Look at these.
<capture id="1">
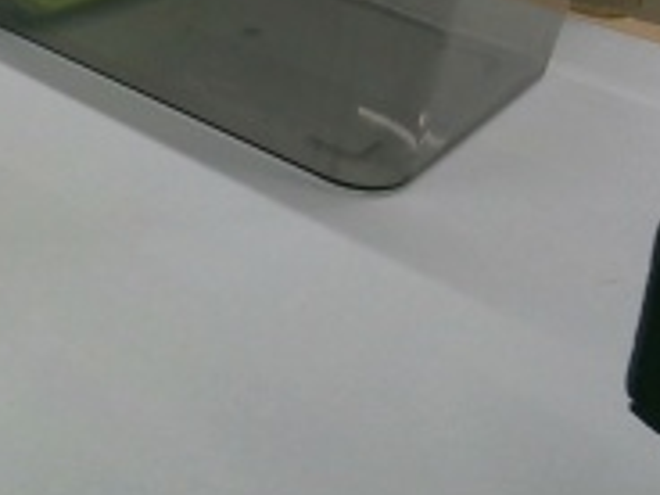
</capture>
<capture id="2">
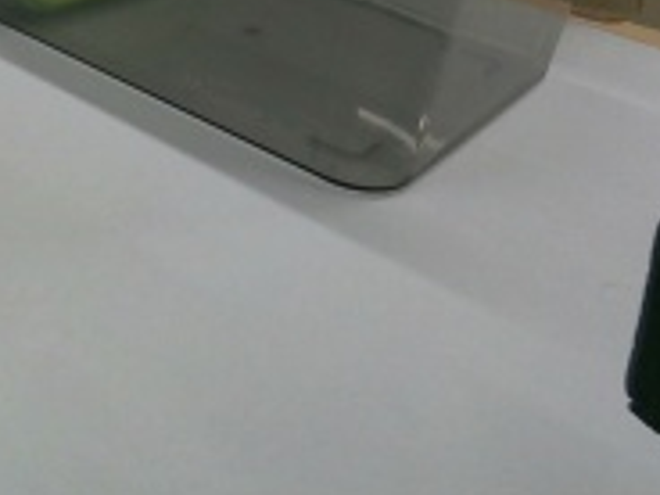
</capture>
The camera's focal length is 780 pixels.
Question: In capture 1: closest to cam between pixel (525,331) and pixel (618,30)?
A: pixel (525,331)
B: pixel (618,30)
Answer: A

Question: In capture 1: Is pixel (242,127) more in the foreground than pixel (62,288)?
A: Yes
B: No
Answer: B

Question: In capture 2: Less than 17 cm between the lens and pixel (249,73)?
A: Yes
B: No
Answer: B

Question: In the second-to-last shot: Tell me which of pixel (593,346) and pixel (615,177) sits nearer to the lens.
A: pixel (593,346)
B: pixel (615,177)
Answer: A

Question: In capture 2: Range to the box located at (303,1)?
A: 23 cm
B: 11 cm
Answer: A

